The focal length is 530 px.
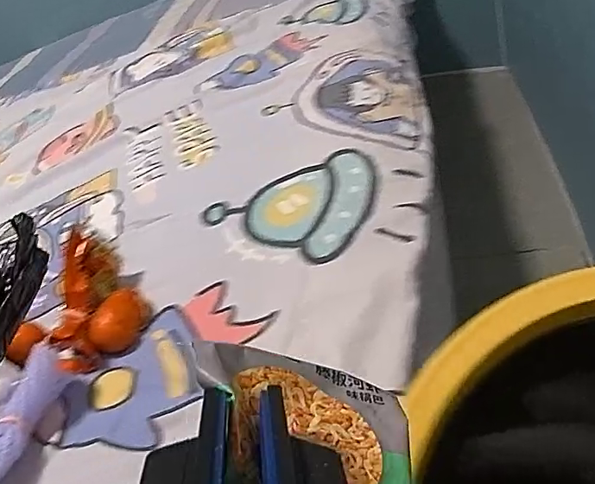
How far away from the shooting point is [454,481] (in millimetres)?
260

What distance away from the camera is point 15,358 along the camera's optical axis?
0.42 metres

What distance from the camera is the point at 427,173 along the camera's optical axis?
0.54 m

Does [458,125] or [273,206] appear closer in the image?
[273,206]

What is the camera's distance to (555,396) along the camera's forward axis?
28.2cm

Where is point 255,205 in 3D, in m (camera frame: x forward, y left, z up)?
(0.516, 0.041, 0.036)

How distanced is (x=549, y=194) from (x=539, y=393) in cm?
97.3

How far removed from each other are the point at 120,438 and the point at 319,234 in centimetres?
23.4

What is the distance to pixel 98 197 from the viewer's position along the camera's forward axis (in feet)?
2.06

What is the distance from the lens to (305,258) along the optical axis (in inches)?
17.24

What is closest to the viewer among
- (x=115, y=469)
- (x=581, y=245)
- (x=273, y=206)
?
(x=115, y=469)

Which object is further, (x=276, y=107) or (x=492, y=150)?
(x=492, y=150)

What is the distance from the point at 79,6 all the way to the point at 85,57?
528mm

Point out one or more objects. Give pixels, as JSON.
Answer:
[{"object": "flat noodle snack packet", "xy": [313, 423]}]

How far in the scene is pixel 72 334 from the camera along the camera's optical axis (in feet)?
1.31

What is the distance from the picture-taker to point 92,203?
61.9cm

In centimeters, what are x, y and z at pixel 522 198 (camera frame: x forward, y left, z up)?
(114.0, -51.6, 10.3)

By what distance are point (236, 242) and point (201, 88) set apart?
0.41 metres
